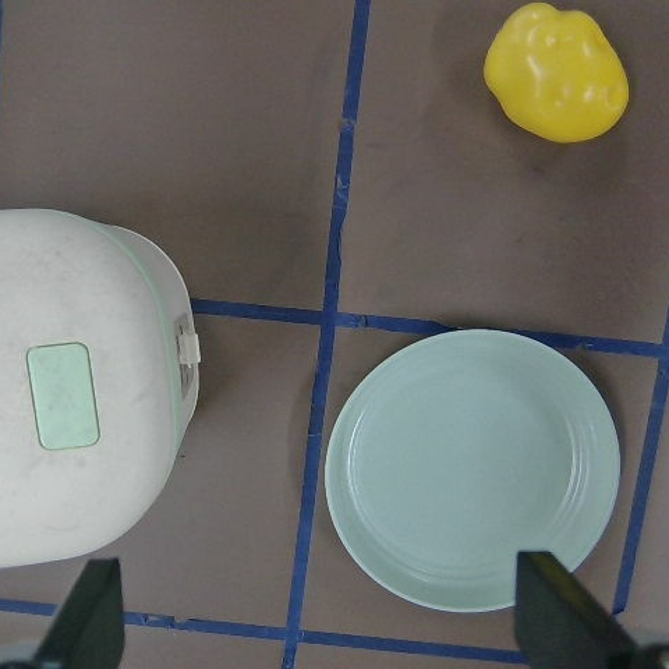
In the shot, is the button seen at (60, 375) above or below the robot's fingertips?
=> above
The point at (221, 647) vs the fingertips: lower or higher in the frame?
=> lower
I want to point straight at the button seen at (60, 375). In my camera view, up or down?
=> up
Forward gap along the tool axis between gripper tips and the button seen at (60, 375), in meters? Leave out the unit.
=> 0.113
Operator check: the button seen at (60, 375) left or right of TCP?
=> left
